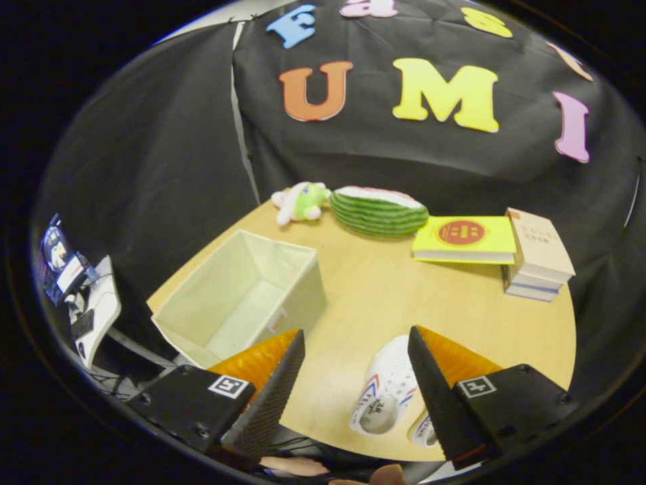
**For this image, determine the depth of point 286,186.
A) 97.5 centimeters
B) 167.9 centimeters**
A) 97.5 centimeters

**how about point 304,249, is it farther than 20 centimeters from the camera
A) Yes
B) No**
A) Yes

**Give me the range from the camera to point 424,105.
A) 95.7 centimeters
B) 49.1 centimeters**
B) 49.1 centimeters

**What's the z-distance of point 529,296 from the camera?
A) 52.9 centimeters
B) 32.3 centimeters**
B) 32.3 centimeters

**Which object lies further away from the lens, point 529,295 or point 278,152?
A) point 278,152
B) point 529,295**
A) point 278,152

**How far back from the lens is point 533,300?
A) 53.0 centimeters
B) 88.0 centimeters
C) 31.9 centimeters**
C) 31.9 centimeters

